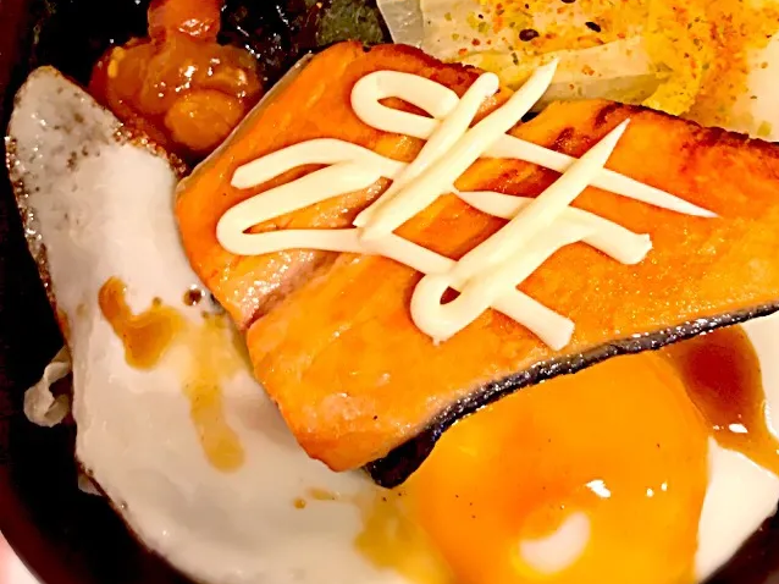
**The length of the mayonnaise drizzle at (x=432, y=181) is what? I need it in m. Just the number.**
0.083

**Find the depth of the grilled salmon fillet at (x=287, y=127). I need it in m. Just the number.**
0.232

